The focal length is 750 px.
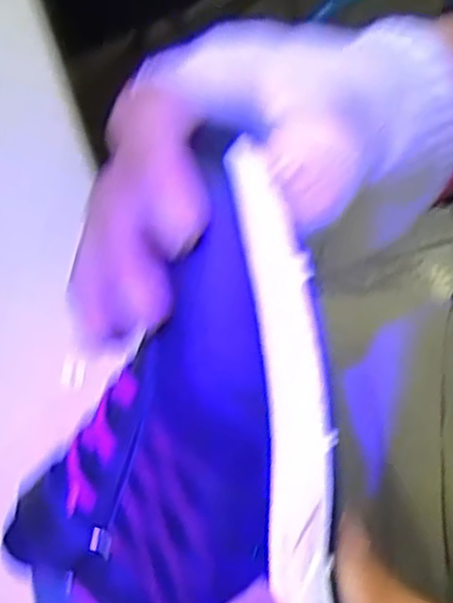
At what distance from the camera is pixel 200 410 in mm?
220

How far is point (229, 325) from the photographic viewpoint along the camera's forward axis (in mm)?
217

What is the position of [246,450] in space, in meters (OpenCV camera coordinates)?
(0.006, 0.045, 0.218)

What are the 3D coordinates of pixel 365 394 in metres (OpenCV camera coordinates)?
(0.088, 0.062, 0.468)

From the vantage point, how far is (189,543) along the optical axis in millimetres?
229

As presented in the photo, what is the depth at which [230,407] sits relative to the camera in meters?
0.217

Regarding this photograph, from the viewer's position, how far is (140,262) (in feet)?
0.716

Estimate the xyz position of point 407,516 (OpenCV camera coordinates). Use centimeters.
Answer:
(10.9, 13.0, 43.1)

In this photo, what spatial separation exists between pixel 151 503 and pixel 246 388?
0.051 meters

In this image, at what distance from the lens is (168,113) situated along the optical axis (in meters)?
0.231

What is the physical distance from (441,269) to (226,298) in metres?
0.334

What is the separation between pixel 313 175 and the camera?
19.3 cm

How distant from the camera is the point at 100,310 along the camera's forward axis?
0.770 ft

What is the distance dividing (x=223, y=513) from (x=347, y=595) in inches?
2.17

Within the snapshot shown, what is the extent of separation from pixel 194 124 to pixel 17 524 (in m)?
0.150

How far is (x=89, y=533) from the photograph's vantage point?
9.34 inches

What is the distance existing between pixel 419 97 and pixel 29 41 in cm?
23.9
